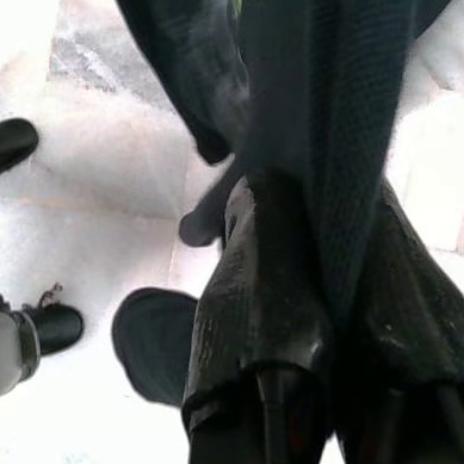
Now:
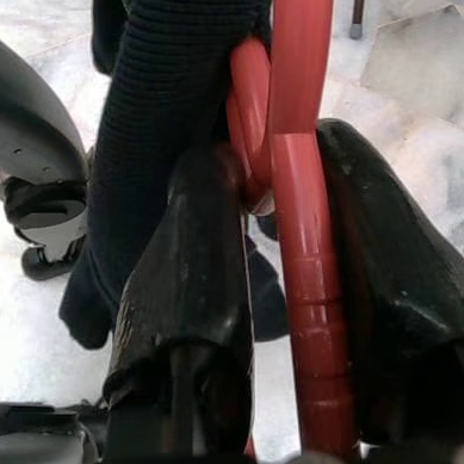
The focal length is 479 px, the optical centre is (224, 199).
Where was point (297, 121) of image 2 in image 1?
moved
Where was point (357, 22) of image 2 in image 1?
out of view
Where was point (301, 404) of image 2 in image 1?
on the gripper
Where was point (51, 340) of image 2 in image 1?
out of view
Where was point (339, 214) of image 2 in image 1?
on the gripper
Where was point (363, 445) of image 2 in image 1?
on the gripper
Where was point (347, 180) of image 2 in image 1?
on the gripper
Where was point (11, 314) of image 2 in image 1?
out of view
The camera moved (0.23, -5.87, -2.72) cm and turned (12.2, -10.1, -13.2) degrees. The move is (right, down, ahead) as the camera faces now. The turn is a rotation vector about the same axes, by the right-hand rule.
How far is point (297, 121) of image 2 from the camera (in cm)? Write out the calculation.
Same point in image 1: it moved, so can't triangulate
Depth by eye ≈ 6.9 cm
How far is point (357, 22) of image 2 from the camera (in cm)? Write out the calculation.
Same point in image 1: out of view, so can't triangulate
Depth by eye ≈ 100.2 cm
